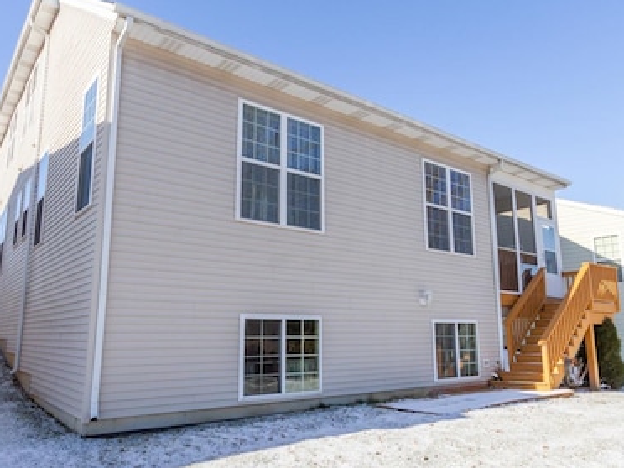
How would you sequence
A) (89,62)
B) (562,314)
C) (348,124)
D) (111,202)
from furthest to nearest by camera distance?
(562,314) → (348,124) → (89,62) → (111,202)

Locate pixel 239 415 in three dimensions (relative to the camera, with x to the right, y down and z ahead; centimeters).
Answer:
(-107, 263, 706)

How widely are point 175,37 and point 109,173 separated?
2.17 metres

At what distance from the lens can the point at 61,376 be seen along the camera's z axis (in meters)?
6.77

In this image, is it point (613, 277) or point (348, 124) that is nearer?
point (348, 124)

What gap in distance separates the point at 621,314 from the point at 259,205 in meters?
16.7

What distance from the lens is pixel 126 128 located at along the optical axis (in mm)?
6674

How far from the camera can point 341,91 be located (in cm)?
877

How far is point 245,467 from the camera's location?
489 cm

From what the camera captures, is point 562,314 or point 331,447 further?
point 562,314

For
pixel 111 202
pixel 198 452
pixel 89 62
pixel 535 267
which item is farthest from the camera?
pixel 535 267

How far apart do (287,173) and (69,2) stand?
16.3 feet

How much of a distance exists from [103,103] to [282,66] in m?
2.89

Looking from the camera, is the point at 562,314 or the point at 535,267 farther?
the point at 535,267

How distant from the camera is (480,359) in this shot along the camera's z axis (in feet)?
36.2

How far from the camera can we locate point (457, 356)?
34.8 ft

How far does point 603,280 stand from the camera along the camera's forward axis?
12103mm

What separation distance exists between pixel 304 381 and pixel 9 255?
822 centimetres

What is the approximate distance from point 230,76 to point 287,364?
471cm

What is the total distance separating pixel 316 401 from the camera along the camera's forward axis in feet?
26.0

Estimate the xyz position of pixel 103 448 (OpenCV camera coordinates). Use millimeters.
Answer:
(-2339, 2391, 5394)

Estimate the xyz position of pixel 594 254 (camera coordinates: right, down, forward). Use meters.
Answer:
(11.13, 0.77, 19.40)

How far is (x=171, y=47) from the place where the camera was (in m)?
7.09
